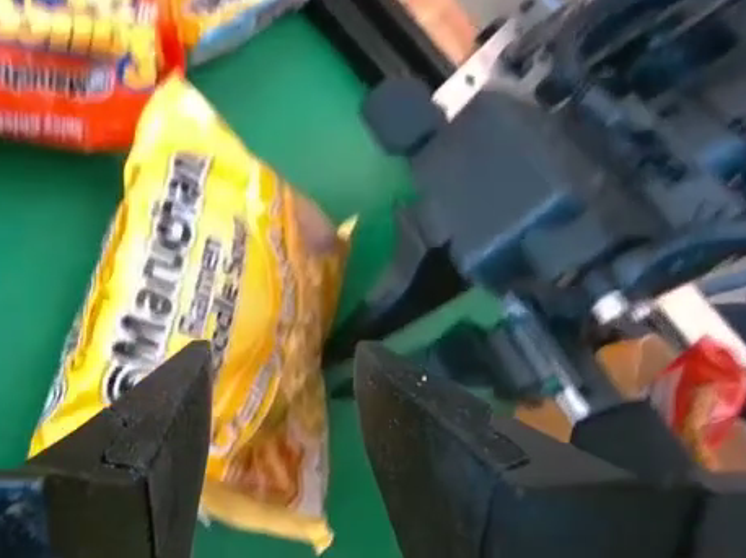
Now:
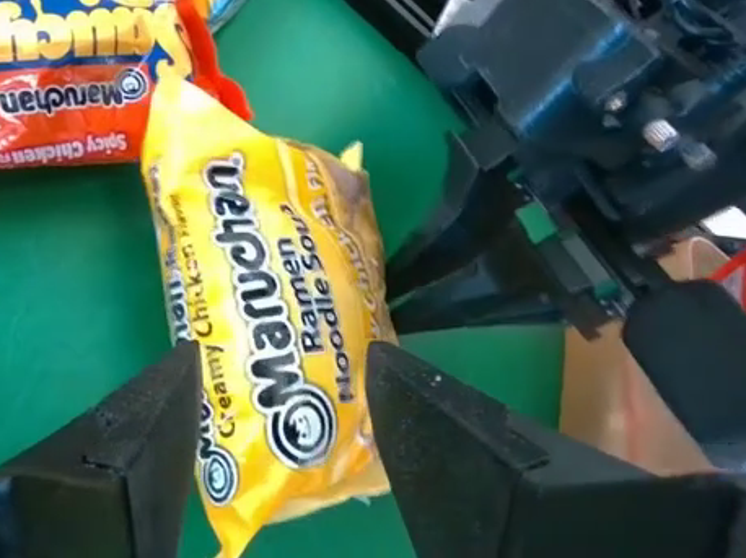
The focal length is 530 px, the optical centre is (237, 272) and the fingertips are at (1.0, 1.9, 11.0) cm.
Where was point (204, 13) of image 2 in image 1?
[187, 39]
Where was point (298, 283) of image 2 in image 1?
[206, 279]
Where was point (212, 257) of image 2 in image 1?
[139, 224]
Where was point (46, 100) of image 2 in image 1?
[14, 77]
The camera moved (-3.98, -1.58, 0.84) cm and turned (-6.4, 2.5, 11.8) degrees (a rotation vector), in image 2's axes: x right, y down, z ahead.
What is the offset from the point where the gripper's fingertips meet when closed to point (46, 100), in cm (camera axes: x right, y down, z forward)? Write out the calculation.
In image 1: (14, 77)
Lens distortion: small
Corrected for the turn = (14, 77) rotated by (6.4, -2.5, -11.8) degrees = (-69, 59)
Shift in x = -69 - 46 = -115 px
Pixels from centre = -69 - 237 = -306 px
Depth = (focal length × move right - pixels from centre × move ahead) / shift = (530 × (-3.98) - (-306) × 0.84) / (-115) = (-2109.4 - (-257.04)) / (-115) = -1852.36 / (-115) = 16.1 cm
Right of the camera = (x - centre x) × depth / focal length = (46 - 237) × 16.1 / 530 = -5.8 cm
Down from the camera = (y - centre y) × depth / focal length = (100 - 272) × 16.1 / 530 = -5.2 cm
Offset = (right, down, depth) - fingertips = (-5.8, -5.2, 16.1) - (1.0, 1.9, 11.0) = (-6.8, -7.1, 5.1) cm
Between the fingers? no
